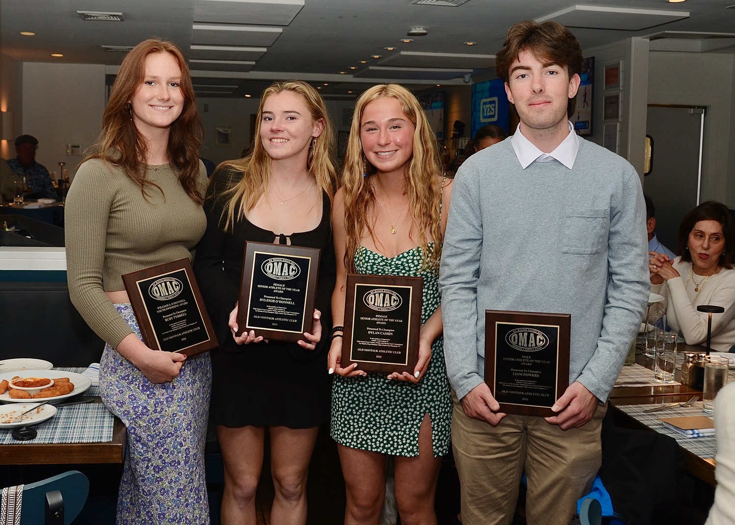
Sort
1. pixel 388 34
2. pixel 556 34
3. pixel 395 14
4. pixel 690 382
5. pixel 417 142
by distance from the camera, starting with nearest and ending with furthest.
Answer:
pixel 556 34 < pixel 417 142 < pixel 690 382 < pixel 395 14 < pixel 388 34

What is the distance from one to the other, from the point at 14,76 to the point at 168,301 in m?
11.2

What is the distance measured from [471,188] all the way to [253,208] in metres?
0.72

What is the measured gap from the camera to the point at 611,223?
5.68 ft

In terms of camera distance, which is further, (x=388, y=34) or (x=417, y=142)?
(x=388, y=34)

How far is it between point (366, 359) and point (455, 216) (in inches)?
18.9

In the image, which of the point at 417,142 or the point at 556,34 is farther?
the point at 417,142

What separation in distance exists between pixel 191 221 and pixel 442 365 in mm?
859

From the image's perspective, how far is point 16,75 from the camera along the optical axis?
37.4 ft

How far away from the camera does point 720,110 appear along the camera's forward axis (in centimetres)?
895

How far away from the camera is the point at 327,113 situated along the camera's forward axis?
2.21m

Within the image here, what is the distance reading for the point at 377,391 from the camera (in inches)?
81.0

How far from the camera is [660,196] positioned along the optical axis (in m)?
9.05

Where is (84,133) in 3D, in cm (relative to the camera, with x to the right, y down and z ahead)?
(-516, -234, 1243)

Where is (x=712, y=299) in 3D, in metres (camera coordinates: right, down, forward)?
(1.68, 0.18, 3.33)

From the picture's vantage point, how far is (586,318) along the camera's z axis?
67.9 inches

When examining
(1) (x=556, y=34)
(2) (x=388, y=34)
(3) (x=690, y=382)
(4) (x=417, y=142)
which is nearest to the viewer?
(1) (x=556, y=34)

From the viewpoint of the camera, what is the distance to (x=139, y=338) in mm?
1874

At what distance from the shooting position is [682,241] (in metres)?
3.60

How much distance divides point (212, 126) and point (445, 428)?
1704 cm

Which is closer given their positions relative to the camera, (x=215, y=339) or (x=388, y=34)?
(x=215, y=339)

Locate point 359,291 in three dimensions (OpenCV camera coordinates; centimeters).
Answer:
(-2, 8, 194)

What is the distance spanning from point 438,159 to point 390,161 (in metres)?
0.19
